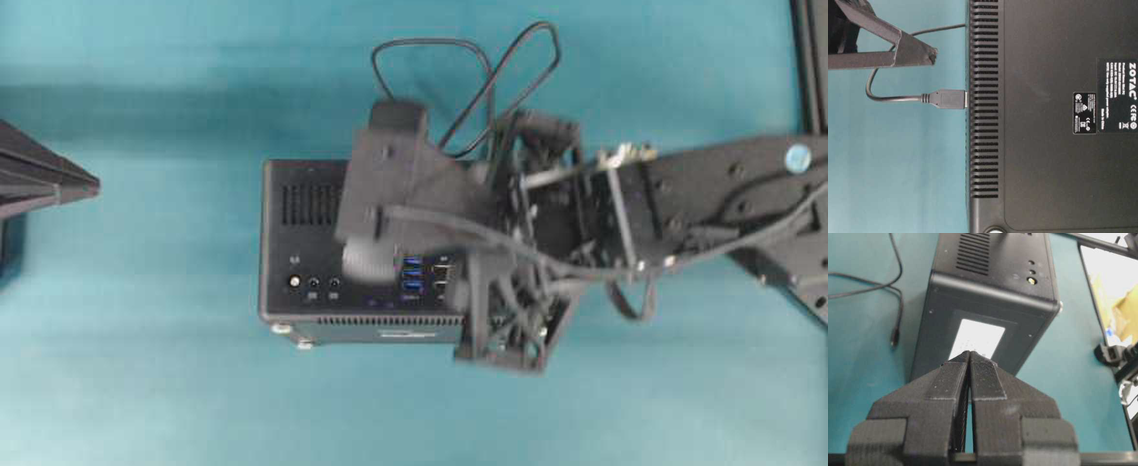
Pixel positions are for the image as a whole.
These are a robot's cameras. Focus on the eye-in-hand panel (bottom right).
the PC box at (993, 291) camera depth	10 inches.
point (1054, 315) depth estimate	11 inches.
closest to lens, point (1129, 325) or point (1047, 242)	Point (1047, 242).
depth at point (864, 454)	3 inches.
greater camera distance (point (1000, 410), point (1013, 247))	Point (1013, 247).
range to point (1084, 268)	28 inches.
